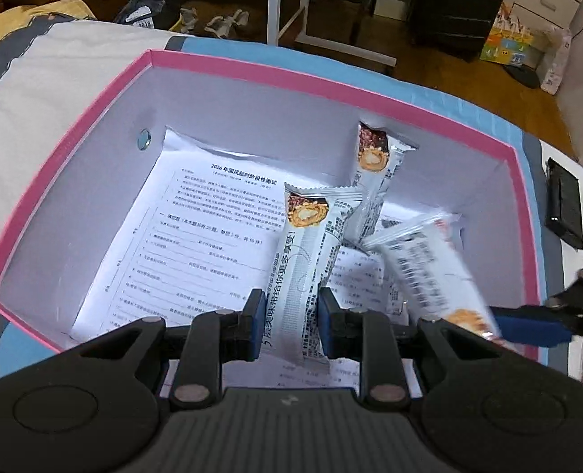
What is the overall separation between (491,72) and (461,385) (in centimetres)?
160.7

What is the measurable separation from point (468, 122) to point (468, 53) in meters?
1.186

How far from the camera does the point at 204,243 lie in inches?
10.07

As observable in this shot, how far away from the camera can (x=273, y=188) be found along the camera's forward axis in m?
0.284

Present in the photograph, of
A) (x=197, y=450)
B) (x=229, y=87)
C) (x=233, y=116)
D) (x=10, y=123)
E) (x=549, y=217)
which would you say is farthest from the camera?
(x=10, y=123)

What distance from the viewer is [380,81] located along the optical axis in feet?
1.234

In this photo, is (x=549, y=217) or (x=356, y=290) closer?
(x=356, y=290)

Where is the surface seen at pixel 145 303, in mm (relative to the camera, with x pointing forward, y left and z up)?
(229, 108, -50)

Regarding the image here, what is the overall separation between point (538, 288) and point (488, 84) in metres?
1.378

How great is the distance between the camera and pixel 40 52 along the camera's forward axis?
1.303 ft

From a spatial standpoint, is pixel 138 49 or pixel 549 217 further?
pixel 138 49

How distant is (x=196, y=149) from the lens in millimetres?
289

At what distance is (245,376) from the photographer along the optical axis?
214mm

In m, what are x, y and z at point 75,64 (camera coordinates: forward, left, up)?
(0.382, 0.329, 0.258)

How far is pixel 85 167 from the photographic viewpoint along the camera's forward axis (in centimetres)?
19.0

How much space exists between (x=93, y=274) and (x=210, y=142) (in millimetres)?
151

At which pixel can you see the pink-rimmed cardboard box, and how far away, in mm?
(73, 130), 166 mm

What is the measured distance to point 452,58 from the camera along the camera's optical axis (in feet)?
3.904
